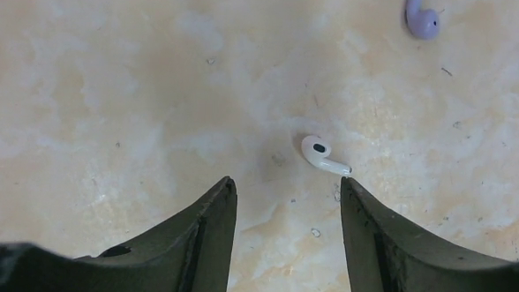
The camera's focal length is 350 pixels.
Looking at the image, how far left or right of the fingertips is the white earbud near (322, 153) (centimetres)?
1.8 cm right.
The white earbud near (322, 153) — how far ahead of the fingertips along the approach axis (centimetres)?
3.5 cm.
